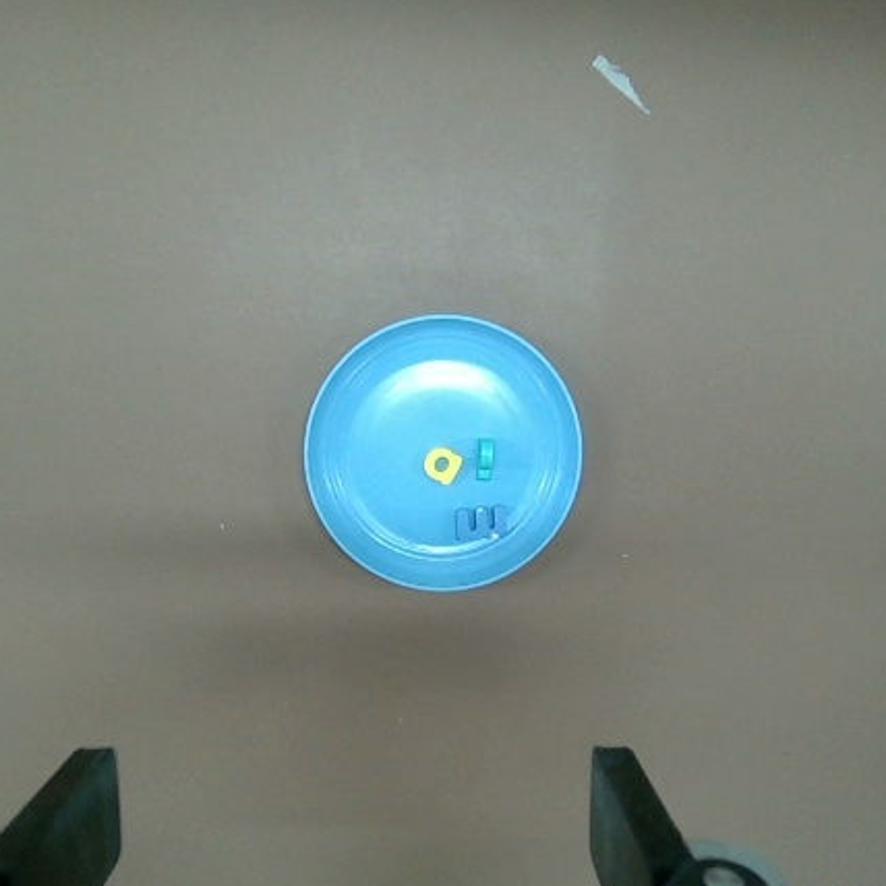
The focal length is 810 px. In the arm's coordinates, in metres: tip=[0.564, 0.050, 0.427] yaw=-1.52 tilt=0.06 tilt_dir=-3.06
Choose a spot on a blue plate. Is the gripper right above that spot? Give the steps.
Blue plate: pixel (446, 427)
Going straight down, the gripper lands at: (393, 460)
Error right in the image ≈ 0.039 m
Error up in the image ≈ 0.023 m
Image right, in the arm's axes = (cos(yaw), sin(yaw)) = (cos(-1.52), sin(-1.52)) = (0.051, -0.999)
Image up, in the arm's axes = (-sin(yaw), cos(yaw)) = (0.999, 0.051)
Move = error right * image right + error up * image up = 0.039 * (0.051, -0.999) + 0.023 * (0.999, 0.051) = (0.025, -0.038) m
Goal = tip + move = (0.564, 0.050) + (0.025, -0.038) = (0.589, 0.012) m
Length of the move = sqrt(0.025^2 + (-0.038)^2) = 0.045 m
Lined up (within 0.02 m)? 0.045 >= 0.02, so no
